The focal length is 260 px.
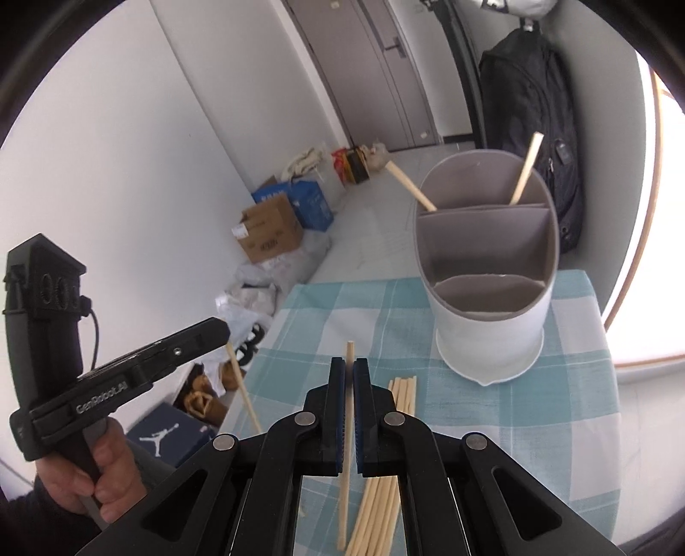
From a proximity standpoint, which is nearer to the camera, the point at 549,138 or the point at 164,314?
the point at 549,138

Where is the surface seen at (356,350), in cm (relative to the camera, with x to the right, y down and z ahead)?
(0.9, 6.2, 30.9)

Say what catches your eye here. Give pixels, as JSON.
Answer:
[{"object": "divided holder", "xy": [488, 273]}, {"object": "counter", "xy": [569, 385]}]

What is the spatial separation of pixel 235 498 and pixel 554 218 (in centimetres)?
22.8

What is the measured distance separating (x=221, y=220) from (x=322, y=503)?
4.115 ft

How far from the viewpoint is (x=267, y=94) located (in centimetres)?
137.1

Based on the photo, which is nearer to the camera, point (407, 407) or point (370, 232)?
point (407, 407)

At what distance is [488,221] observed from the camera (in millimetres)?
179

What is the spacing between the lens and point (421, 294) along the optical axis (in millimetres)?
335

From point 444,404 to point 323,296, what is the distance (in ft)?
0.789

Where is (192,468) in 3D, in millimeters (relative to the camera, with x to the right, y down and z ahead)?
(-42, 46, 51)

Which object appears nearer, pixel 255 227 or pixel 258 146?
pixel 255 227

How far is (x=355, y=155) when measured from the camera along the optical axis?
5.758 ft

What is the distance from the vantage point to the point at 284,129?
157.6 cm

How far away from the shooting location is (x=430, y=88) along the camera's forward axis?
5.467 feet

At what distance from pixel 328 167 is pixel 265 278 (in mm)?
820

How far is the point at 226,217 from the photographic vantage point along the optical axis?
3.826 feet

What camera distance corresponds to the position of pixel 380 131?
2156mm
